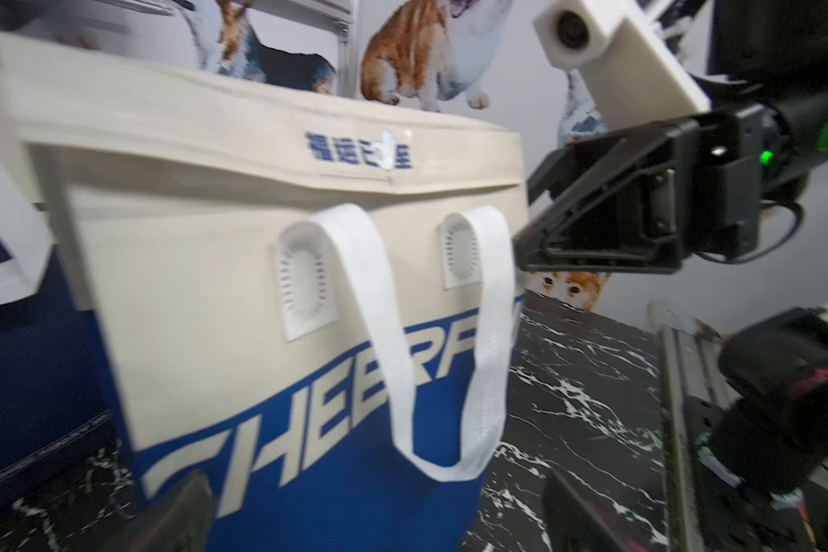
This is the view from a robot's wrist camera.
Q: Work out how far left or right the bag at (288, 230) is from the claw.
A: Left by 2.8 cm.
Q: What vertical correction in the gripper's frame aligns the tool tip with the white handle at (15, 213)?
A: Up by 4.0 cm.
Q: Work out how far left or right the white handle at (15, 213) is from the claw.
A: Left by 20.8 cm.
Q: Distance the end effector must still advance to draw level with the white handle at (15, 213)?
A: 13.0 cm.
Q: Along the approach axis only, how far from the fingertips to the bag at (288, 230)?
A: 3.6 cm.
